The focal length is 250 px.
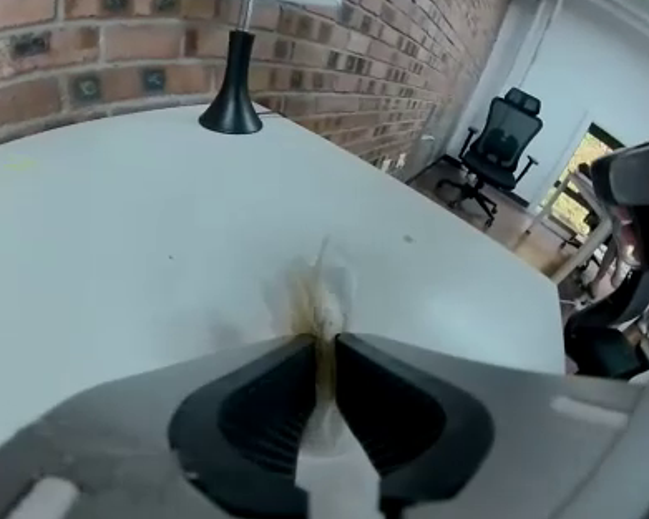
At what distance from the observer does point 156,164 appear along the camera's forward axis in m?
0.22

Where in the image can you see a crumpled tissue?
[317, 291]

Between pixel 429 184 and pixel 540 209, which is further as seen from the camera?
pixel 540 209

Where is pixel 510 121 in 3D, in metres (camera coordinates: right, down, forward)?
(1.709, -1.170, 1.750)

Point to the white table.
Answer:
(25, 257)

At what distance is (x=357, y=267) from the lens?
0.666 ft

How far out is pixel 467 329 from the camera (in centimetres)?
18.9

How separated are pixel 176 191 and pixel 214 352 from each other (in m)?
0.15

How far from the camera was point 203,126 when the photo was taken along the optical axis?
0.985 feet

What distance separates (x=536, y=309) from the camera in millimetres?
229

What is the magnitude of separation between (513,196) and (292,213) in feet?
11.64

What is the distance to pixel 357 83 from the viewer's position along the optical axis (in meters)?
0.66

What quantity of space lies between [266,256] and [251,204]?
6.2 centimetres

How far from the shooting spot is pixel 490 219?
211.7cm

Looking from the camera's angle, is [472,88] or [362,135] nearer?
[362,135]

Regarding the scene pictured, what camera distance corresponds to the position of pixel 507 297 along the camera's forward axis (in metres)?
0.23

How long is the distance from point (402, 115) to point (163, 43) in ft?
3.71

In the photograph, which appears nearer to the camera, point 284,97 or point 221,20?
point 221,20

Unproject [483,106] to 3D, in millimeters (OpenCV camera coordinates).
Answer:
(1928, -1729, 2337)
